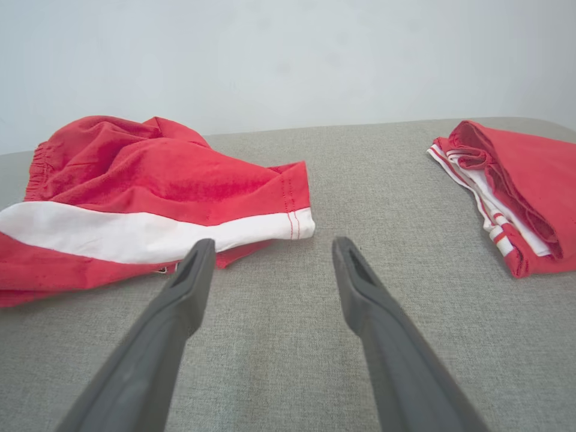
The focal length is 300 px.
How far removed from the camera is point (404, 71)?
1.769ft

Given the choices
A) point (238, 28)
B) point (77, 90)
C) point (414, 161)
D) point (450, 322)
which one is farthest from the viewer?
point (77, 90)

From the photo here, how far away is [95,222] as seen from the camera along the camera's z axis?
8.15 inches

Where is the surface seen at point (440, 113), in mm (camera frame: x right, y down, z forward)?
(290, -195, 572)

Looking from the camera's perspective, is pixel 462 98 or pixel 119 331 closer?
pixel 119 331

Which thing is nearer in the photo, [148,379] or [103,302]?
[148,379]

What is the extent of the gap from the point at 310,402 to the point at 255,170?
0.522 ft

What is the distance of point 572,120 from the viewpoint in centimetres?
55.4

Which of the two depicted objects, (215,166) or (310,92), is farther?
(310,92)

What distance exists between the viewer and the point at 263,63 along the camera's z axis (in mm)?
552

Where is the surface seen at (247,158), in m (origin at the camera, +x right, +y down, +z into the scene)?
(-0.048, -0.068, 0.354)

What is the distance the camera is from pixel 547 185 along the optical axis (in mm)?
207

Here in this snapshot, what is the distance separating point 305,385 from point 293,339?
2.7 centimetres

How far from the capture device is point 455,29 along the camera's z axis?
0.497m

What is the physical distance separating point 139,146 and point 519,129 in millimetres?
474

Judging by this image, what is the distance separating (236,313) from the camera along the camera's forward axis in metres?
0.190

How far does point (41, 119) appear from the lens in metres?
0.645

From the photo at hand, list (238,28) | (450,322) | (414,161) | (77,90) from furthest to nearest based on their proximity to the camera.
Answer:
(77,90) > (238,28) > (414,161) > (450,322)

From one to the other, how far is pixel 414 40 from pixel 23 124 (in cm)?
83.4

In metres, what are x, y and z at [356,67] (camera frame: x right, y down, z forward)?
(0.122, -0.265, 0.544)

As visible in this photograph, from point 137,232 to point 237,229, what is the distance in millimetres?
71

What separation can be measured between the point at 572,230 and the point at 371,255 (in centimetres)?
12.2

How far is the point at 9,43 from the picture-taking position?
0.559 metres
